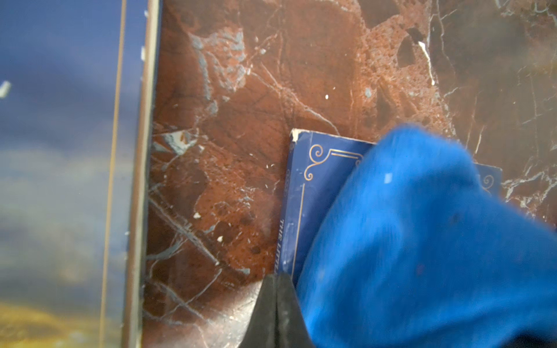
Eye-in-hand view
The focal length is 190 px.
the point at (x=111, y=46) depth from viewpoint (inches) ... 2.3
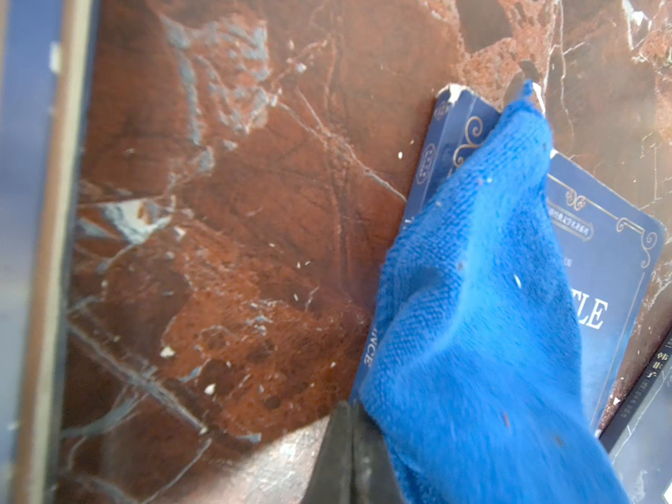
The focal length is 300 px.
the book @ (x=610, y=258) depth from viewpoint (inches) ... 5.6
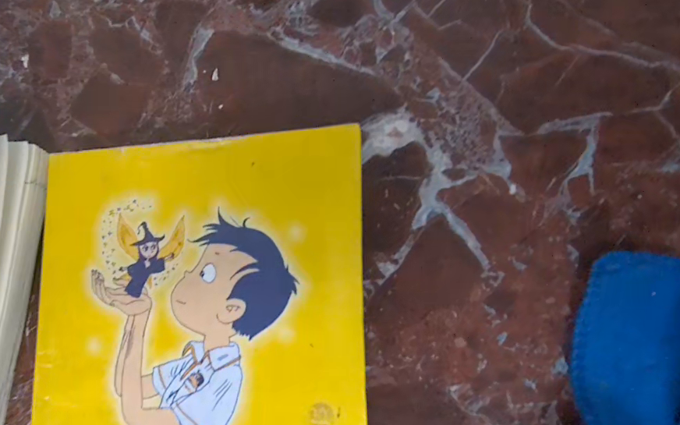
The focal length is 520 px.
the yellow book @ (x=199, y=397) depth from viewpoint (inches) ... 8.3
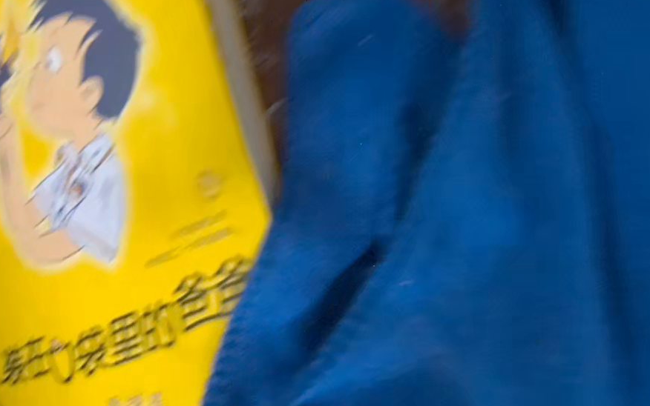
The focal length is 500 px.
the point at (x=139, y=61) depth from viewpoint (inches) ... 5.9
